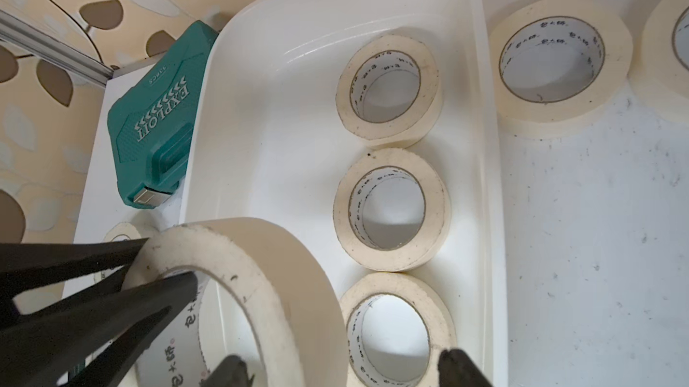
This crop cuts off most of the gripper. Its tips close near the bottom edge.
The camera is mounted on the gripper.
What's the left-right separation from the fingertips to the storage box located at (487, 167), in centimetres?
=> About 11.2 centimetres to the right, I think.
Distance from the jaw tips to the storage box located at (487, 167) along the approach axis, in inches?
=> Still 6.3 inches.
